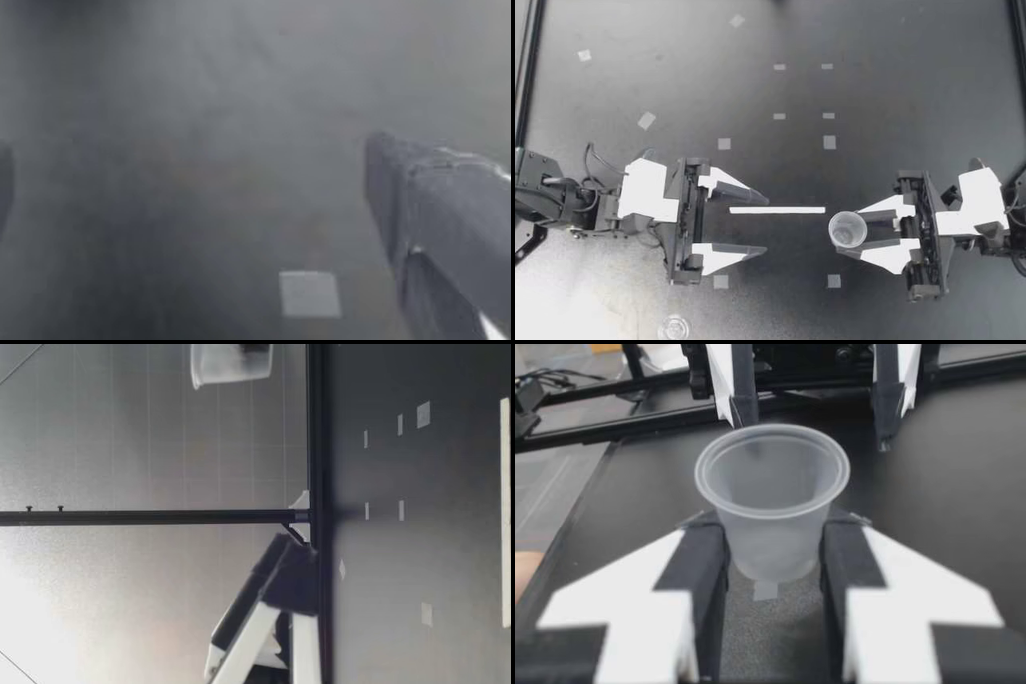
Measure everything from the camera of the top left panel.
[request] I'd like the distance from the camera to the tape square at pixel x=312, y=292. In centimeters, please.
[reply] I'd estimate 33 cm.
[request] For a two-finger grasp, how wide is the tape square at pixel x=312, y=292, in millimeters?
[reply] Best guess: 19 mm.
